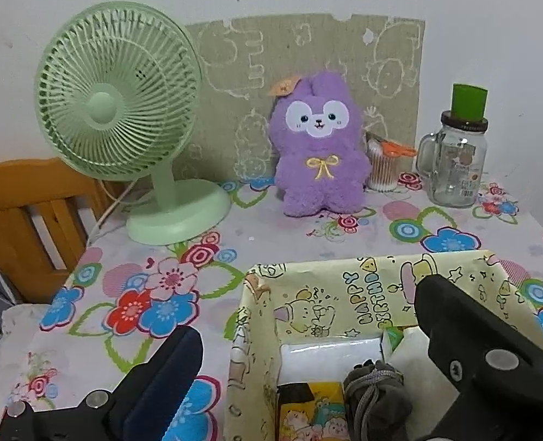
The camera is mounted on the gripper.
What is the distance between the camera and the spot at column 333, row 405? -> Looks like 205 millimeters.
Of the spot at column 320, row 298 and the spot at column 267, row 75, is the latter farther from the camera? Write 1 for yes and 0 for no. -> 1
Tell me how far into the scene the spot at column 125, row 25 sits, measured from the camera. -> Maybe 276 millimeters.
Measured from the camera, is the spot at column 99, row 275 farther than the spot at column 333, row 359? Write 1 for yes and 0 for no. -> 1
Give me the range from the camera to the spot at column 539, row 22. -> It's roughly 390 millimeters from the lens.
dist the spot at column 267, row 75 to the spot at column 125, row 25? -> Roughly 276 millimeters in a straight line.
